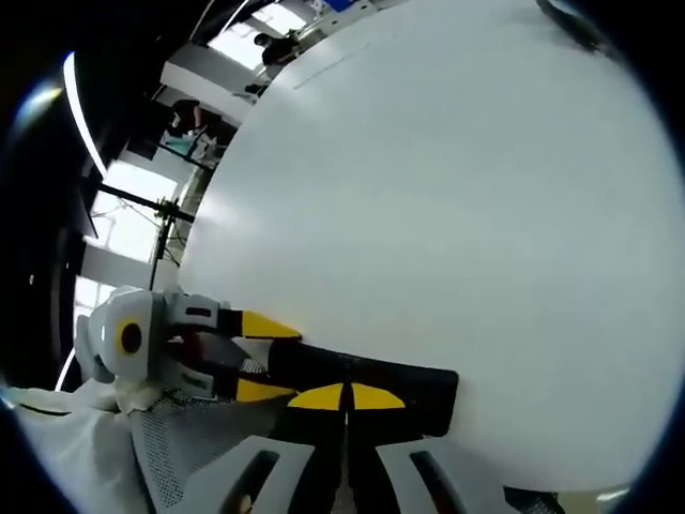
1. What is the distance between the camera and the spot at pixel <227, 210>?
about 15.9 inches
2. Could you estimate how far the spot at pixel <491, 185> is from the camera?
about 4.3 inches
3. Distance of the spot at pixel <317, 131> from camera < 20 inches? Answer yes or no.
yes
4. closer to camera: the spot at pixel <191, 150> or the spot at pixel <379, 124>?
the spot at pixel <379, 124>
